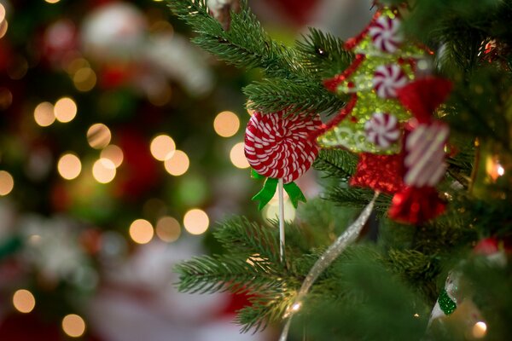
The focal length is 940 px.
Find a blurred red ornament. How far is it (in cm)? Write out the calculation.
Pixel: (416, 205)
Opposite edges: (389, 210), (444, 201)
Size in the image = √((444 - 389)² + (210 - 201)²) = 56 px
Actual size ≈ 4.0 cm
Distance from the camera = focal length · actual size / size in the image = 940 · 4.0 / 56 = 67.1 cm
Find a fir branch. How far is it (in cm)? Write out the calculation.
Pixel: (227, 274)
Opposite edges: (175, 271), (282, 275)
Size in the image = √((282 - 175)² + (275 - 271)²) = 107 px
Actual size ≈ 9.1 cm
Distance from the camera = focal length · actual size / size in the image = 940 · 9.1 / 107 = 79.9 cm
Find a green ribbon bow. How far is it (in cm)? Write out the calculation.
Pixel: (272, 189)
Opposite edges: (251, 176), (305, 197)
Size in the image = √((305 - 251)² + (197 - 176)²) = 58 px
Actual size ≈ 5.2 cm
Distance from the camera = focal length · actual size / size in the image = 940 · 5.2 / 58 = 84.3 cm
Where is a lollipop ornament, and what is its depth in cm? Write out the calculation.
Pixel: (280, 157)
Opposite edges: (282, 111), (282, 259)
Size in the image = 259 - 111 = 148 px
Actual size ≈ 13.0 cm
Distance from the camera = focal length · actual size / size in the image = 940 · 13.0 / 148 = 82.6 cm
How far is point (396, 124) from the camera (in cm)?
71.4
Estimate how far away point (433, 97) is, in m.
0.656
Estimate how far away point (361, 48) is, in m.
0.725
